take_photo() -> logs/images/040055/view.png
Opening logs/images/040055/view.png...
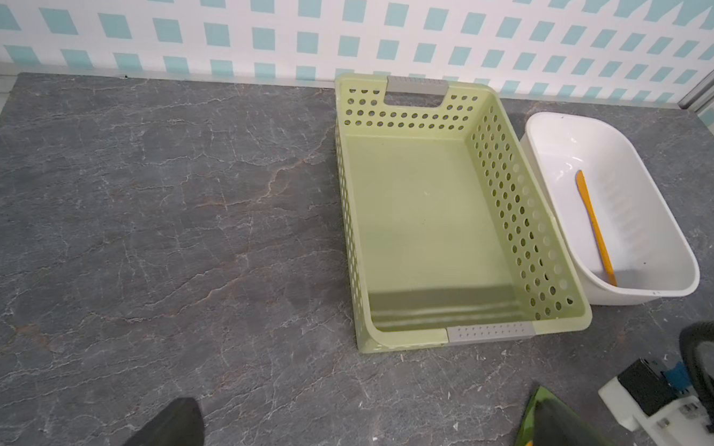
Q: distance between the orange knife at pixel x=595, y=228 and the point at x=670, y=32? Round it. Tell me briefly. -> They're about 39 centimeters apart.
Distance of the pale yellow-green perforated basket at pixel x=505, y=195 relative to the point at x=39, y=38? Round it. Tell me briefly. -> I get 61 centimeters.
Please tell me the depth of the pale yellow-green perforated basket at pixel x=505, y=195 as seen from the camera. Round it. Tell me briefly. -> About 43 centimeters from the camera.
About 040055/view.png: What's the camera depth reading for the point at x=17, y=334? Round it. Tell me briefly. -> It's about 31 centimeters away.
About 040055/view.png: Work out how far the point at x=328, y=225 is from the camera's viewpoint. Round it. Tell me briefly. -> I'd estimate 41 centimeters.
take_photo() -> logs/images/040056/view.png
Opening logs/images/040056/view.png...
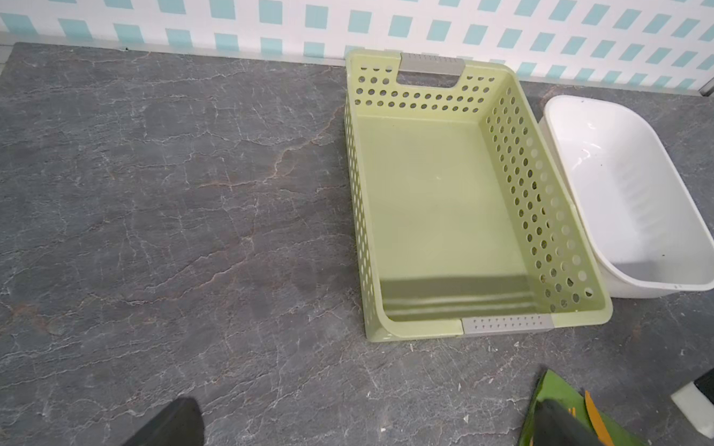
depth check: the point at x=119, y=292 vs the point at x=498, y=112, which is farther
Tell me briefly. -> The point at x=498, y=112 sits farther back.
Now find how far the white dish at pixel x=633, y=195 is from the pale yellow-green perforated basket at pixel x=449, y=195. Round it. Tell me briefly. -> Somewhere around 26 centimeters.
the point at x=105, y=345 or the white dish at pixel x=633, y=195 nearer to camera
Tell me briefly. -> Closer: the point at x=105, y=345
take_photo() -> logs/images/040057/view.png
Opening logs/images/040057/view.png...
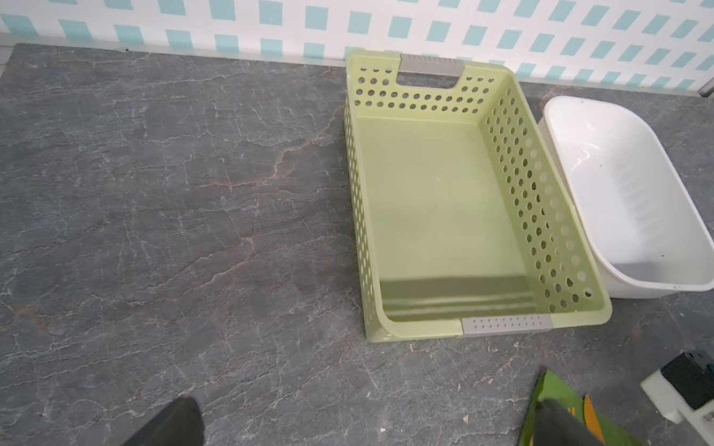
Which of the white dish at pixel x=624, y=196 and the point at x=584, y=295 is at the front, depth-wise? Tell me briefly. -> The point at x=584, y=295 is closest.
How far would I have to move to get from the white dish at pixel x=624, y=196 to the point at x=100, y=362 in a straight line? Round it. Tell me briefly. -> Somewhere around 62 centimeters.
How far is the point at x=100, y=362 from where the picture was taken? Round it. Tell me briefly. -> Somewhere near 29 centimeters.
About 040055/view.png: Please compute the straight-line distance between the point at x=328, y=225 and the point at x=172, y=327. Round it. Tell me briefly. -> About 18 centimeters.
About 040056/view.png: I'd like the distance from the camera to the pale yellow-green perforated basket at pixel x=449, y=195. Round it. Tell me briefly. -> Around 43 centimeters.
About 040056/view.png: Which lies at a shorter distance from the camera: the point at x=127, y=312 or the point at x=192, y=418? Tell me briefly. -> Should be the point at x=192, y=418.
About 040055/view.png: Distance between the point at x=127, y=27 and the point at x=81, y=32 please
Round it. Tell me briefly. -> About 6 centimeters apart.
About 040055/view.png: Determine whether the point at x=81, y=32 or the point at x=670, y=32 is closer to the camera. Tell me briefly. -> The point at x=81, y=32 is closer.
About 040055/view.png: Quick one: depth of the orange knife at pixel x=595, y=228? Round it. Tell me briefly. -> Somewhere near 47 centimeters.
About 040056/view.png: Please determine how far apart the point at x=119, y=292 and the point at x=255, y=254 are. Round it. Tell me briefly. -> Approximately 12 centimeters.
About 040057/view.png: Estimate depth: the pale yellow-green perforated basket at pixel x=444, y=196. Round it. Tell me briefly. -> Around 43 centimeters.
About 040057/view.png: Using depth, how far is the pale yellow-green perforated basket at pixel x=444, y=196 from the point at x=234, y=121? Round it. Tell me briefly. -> It comes to 26 centimeters.
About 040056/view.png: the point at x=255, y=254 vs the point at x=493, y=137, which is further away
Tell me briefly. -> The point at x=493, y=137 sits farther back.
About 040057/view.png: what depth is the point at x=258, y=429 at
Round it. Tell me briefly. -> I'd estimate 29 centimeters.
